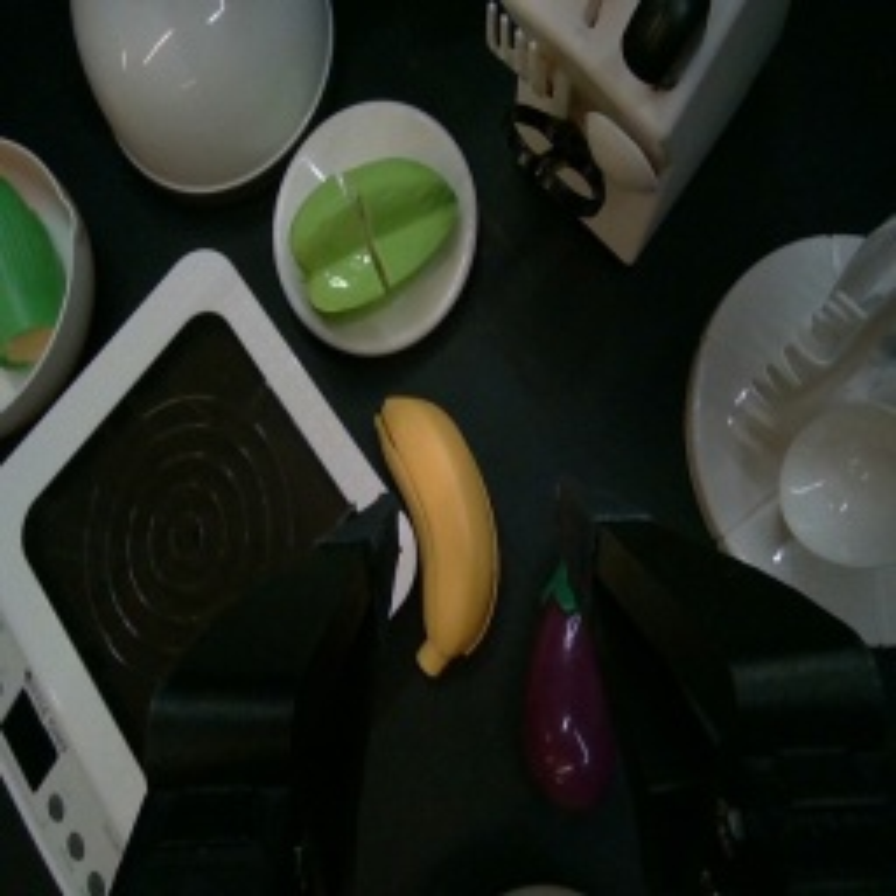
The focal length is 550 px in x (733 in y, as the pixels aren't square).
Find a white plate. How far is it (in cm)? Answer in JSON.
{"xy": [355, 134], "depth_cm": 27.8}
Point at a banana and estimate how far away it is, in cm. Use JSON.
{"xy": [435, 474], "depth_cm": 23.0}
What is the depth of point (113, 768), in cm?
22.0
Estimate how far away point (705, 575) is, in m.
0.092
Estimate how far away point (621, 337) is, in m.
0.266
